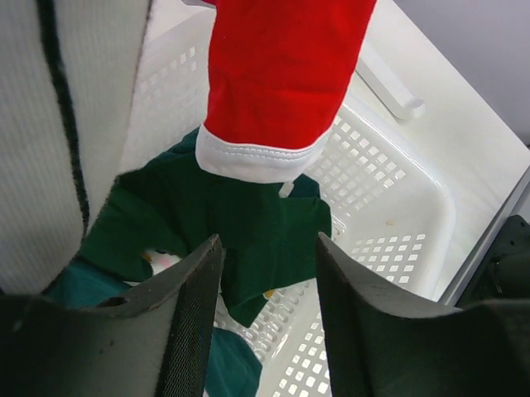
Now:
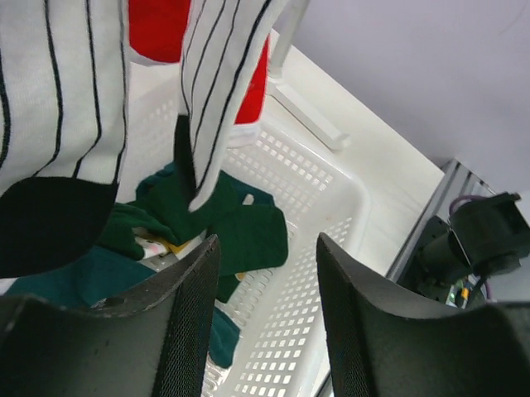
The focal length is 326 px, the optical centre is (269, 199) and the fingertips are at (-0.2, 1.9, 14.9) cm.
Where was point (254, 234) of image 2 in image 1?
[291, 239]
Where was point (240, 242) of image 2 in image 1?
[272, 252]
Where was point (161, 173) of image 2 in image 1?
[178, 148]
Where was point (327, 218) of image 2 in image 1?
[388, 223]
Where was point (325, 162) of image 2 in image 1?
[398, 152]
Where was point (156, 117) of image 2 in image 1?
[180, 66]
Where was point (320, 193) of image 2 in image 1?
[384, 190]
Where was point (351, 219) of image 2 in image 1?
[425, 237]
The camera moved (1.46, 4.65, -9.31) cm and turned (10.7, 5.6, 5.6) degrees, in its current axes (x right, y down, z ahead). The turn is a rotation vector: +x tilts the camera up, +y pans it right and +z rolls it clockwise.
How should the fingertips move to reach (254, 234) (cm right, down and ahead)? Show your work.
Same point in image 1: (291, 239)
Lens distortion: small
Without the rotation = (291, 239) rotated by (-10.7, -5.6, -5.6) degrees = (266, 302)
Parallax in y = 302 - 234 = 68 px
Pixels from centre = 302 - 199 = 103 px
Depth = (focal length * move down - pixels from centre * move ahead) / parallax = (326 * 4.65 - 103 * (-9.31)) / 68 = (1515.9 - (-958.93)) / 68 = 2474.83 / 68 = 36.4 cm
Right of the camera = (x - centre x) * depth / focal length = (254 - 269) * 36.4 / 326 = -1.7 cm
Down from the camera = (y - centre y) * depth / focal length = (234 - 199) * 36.4 / 326 = 3.9 cm
Offset = (right, down, depth) - fingertips = (-1.7, 3.9, 36.4) - (-0.2, 1.9, 14.9) = (-1.5, 2.0, 21.5) cm
Between the fingers? no
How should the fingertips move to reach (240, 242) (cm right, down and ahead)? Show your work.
Same point in image 1: (272, 252)
Lens distortion: small
Without the rotation = (272, 252) rotated by (-10.7, -5.6, -5.6) degrees = (248, 318)
Parallax in y = 318 - 242 = 76 px
Pixels from centre = 318 - 199 = 119 px
Depth = (focal length * move down - pixels from centre * move ahead) / parallax = (326 * 4.65 - 119 * (-9.31)) / 76 = (1515.9 - (-1107.89)) / 76 = 2623.79 / 76 = 34.5 cm
Right of the camera = (x - centre x) * depth / focal length = (240 - 269) * 34.5 / 326 = -3.1 cm
Down from the camera = (y - centre y) * depth / focal length = (242 - 199) * 34.5 / 326 = 4.6 cm
Offset = (right, down, depth) - fingertips = (-3.1, 4.6, 34.5) - (-0.2, 1.9, 14.9) = (-2.9, 2.7, 19.6) cm
Between the fingers? no
